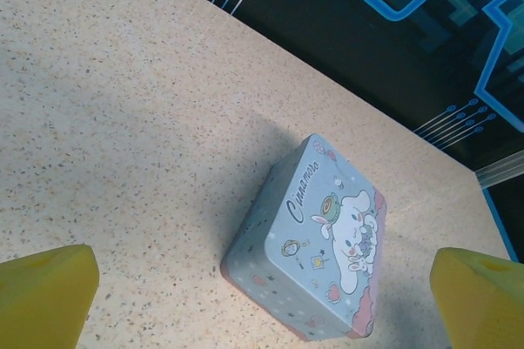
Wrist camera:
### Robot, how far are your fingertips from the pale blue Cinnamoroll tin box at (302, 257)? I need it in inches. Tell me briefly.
The gap is 8.2 in.

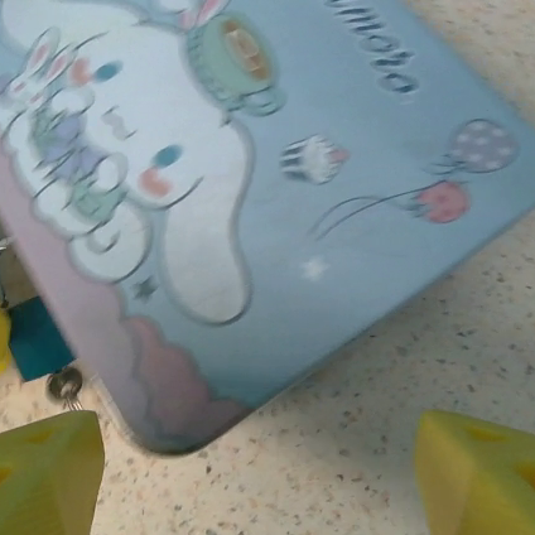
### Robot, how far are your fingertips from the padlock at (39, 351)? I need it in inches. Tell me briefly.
The gap is 3.5 in.

